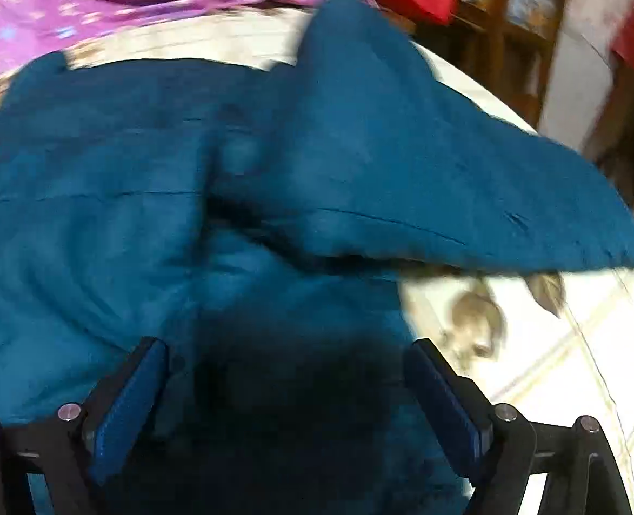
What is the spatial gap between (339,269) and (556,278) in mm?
168

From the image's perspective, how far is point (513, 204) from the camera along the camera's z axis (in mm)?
183

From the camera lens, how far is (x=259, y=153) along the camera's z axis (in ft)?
0.49

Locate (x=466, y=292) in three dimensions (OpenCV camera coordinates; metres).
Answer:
(0.082, 0.019, 0.169)

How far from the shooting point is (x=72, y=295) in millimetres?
110

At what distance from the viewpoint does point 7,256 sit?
0.12 meters

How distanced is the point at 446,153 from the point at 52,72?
0.36 metres

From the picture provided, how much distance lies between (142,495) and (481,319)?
0.562 feet

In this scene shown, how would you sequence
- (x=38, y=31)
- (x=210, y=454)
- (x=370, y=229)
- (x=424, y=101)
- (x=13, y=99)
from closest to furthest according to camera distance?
(x=210, y=454) → (x=370, y=229) → (x=424, y=101) → (x=13, y=99) → (x=38, y=31)

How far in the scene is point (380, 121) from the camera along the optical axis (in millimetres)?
130

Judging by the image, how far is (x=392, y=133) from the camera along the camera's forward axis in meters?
0.13

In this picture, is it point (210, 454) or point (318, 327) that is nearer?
point (210, 454)

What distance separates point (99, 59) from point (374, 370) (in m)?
0.48

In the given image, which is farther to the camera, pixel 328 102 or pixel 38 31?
pixel 38 31

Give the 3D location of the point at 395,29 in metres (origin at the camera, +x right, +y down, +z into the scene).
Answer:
(0.056, -0.148, 0.177)

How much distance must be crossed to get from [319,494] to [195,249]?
10.8cm

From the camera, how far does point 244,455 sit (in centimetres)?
9.3

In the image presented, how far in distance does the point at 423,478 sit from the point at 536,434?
0.166 ft

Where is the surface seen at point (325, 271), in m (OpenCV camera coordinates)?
(0.004, 0.006, 0.140)

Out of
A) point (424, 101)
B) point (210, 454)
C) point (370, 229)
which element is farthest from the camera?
point (424, 101)

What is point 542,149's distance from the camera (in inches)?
9.94

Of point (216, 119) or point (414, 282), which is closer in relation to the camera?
point (414, 282)

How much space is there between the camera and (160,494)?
0.08 meters
